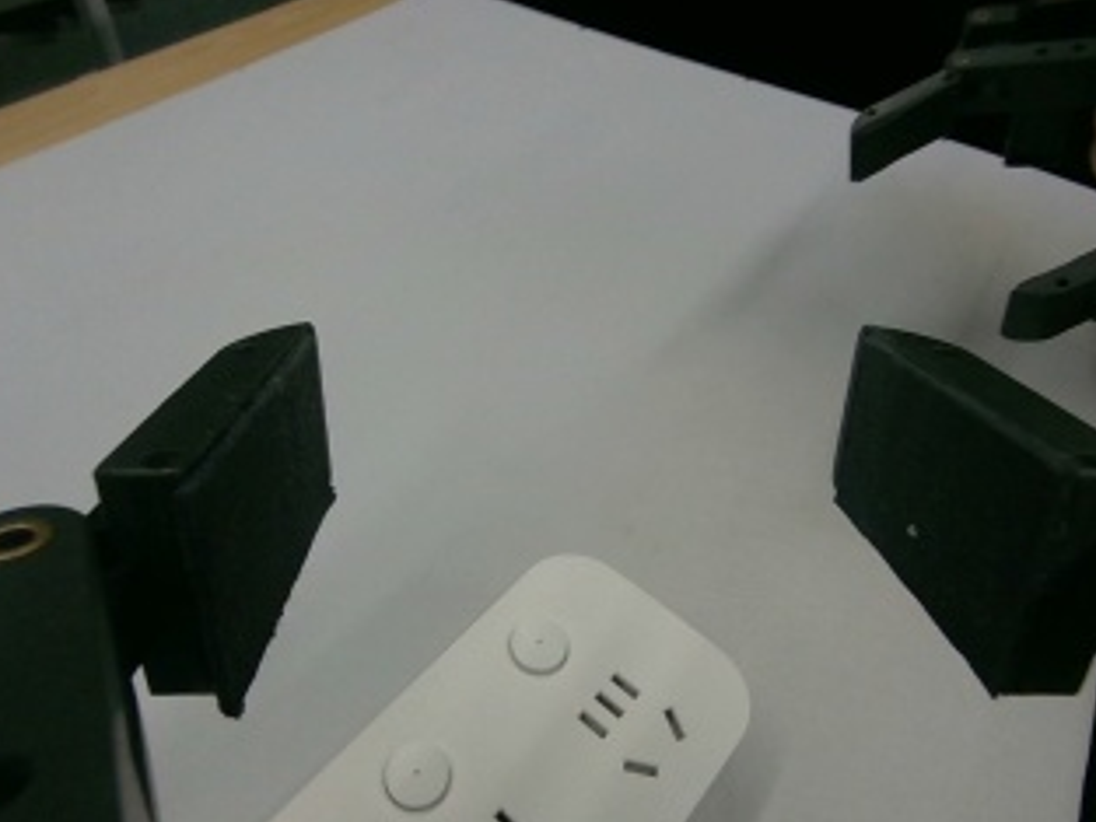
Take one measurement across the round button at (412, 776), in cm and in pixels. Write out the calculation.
Physical span ≈ 1.5 cm
Edges: (383, 776), (449, 776)
Span in pixels = 449 - 383 = 66 px
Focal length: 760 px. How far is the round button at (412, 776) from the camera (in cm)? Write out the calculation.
Distance from the camera = focal length × physical span / span in pixels = 760 × 1.5 / 66 = 17.3 cm
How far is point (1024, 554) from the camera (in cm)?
7.6
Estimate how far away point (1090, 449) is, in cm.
7.4
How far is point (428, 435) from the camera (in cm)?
28.1
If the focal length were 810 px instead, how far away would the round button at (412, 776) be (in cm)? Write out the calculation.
Distance from the camera = focal length × physical span / span in pixels = 810 × 1.5 / 66 = 18.4 cm
